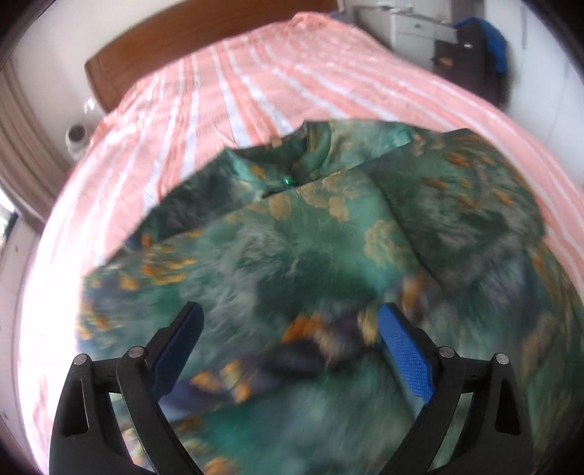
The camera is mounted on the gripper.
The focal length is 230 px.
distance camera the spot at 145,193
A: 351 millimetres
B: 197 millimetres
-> A
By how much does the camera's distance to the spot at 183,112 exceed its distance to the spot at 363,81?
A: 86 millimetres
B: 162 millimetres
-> A
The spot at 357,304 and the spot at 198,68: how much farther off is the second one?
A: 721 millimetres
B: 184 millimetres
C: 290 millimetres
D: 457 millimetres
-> A
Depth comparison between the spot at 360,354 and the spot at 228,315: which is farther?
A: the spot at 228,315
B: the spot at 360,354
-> A
